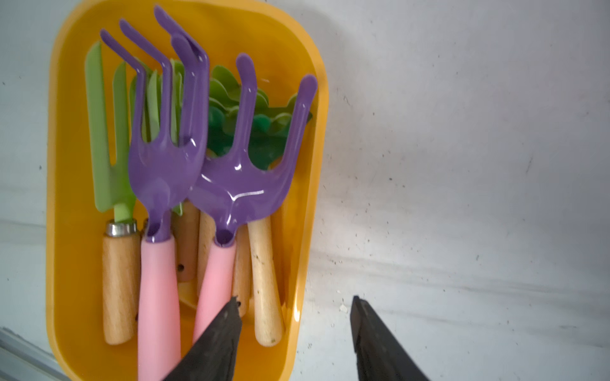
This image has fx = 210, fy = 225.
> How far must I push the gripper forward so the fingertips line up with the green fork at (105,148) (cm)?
About 6.5 centimetres.
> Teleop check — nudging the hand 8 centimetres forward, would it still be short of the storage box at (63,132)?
No.
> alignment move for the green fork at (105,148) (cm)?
Left: 11.9 centimetres, up: 5.1 centimetres.
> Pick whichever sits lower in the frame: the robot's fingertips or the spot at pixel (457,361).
The spot at pixel (457,361).
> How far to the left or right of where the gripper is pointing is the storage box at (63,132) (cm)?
Left: 14.2 centimetres.
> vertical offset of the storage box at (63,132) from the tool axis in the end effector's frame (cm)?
Up: 6.0 centimetres.
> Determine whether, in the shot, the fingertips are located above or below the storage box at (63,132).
Below.
